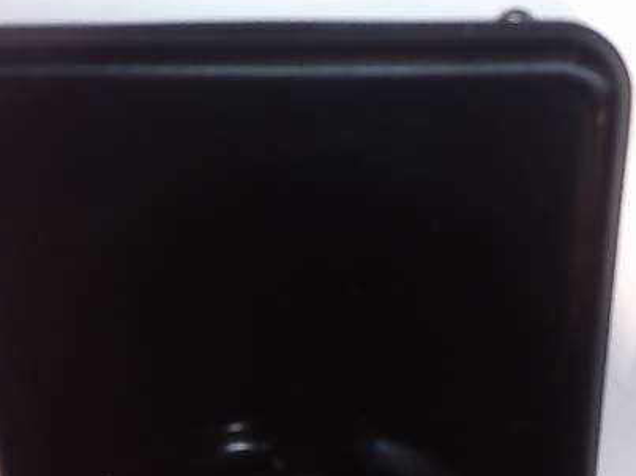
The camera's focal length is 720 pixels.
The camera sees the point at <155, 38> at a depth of 73 mm.
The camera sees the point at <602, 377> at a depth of 79 mm.
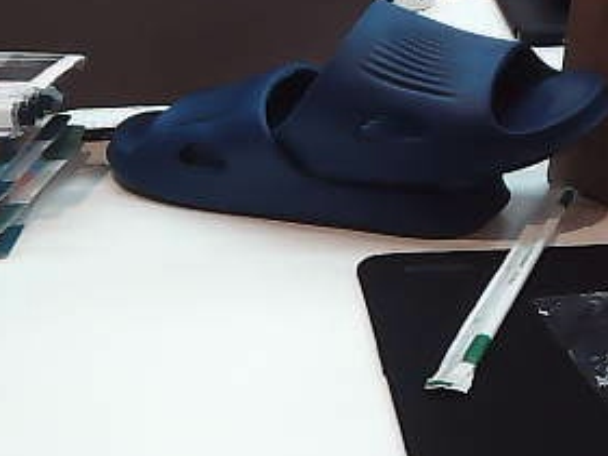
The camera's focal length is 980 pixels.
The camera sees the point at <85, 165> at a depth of 713 mm.
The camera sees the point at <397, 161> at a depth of 566 mm.
